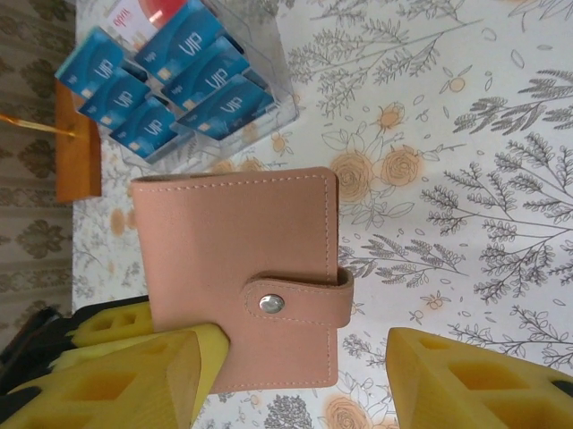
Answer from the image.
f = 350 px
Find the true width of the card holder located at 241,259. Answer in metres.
It measures about 0.080 metres.
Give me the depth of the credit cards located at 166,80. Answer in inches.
Depth: 12.2 inches.
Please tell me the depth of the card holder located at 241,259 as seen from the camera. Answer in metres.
I'd say 0.132 metres.
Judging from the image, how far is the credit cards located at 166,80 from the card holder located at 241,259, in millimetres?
242 millimetres
